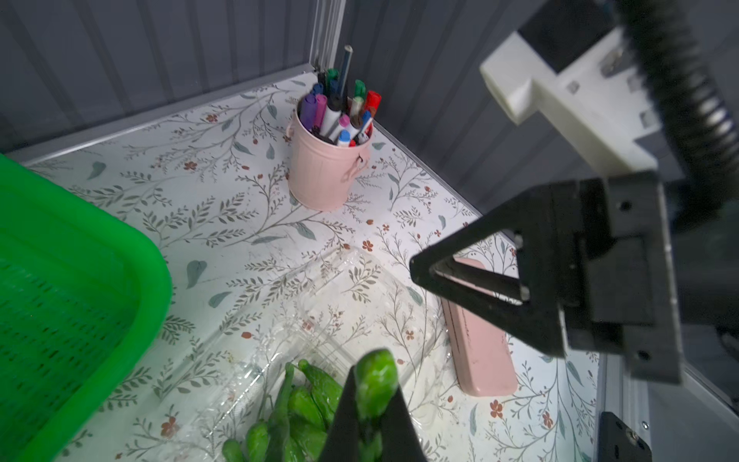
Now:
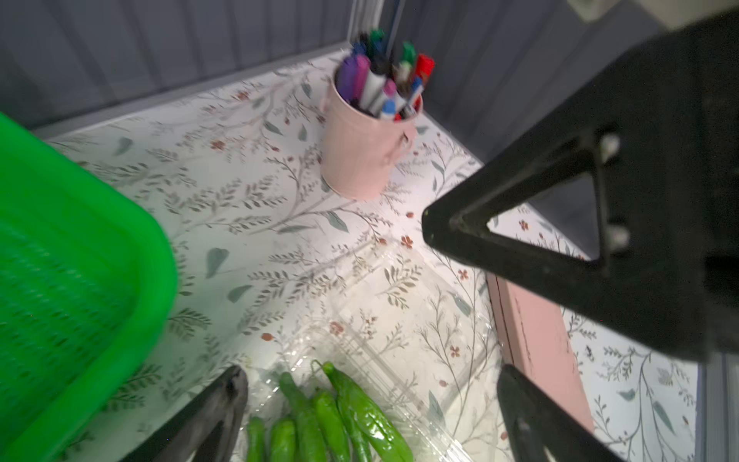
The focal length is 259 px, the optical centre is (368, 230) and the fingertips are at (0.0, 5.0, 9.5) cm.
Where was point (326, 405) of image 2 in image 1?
[303, 397]
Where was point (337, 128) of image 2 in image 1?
[301, 152]
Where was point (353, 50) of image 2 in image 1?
[313, 87]
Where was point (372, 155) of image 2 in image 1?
[333, 174]
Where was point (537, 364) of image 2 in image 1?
[474, 338]
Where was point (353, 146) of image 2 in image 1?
[316, 167]
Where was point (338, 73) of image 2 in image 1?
[300, 107]
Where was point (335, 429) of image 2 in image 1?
[313, 415]
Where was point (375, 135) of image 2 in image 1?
[335, 158]
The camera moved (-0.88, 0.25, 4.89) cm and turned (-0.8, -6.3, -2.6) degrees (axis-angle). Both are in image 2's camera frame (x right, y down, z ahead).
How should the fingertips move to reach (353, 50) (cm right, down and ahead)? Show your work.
In image 1: (313, 87)
Lens distortion: small
Corrected for the turn = (313, 87) rotated by (0.8, 6.3, 2.6) degrees = (348, 83)
Parallax in y = 83 - 50 = 33 px
Pixels from centre = 83 - 230 = -147 px
Depth = (focal length * move down - pixels from centre * move ahead) / parallax = (259 * 0.25 - (-147) * 4.89) / 33 = (64.75 - (-718.83)) / 33 = 783.58 / 33 = 23.7 cm
Right of the camera: about -1.4 cm
Down from the camera: about -15.4 cm
From the fingertips = (right, down, depth) - fingertips = (-1.4, -15.4, 23.7) - (0.0, 5.0, 9.5) = (-1.4, -20.4, 14.2) cm
If I closed now, would that point be between the fingertips? no
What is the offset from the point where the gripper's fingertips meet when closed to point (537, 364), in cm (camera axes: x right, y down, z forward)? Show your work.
In image 1: (474, 338)
Lens distortion: small
Corrected for the turn = (474, 338) rotated by (0.8, 6.3, 2.6) degrees = (503, 345)
Parallax in x = 503 - 537 = -34 px
Pixels from centre = 503 - 368 = 135 px
Depth = (focal length * move right - pixels from centre * move ahead) / parallax = (259 * (-0.88) - 135 * 4.89) / (-34) = (-227.92 - 660.15) / (-34) = -888.07 / (-34) = 26.1 cm
Right of the camera: about 17.0 cm
Down from the camera: about 12.7 cm
From the fingertips = (right, down, depth) - fingertips = (17.0, 12.7, 26.1) - (0.0, 5.0, 9.5) = (17.0, 7.7, 16.6) cm
If I closed now, would that point be between the fingertips? no
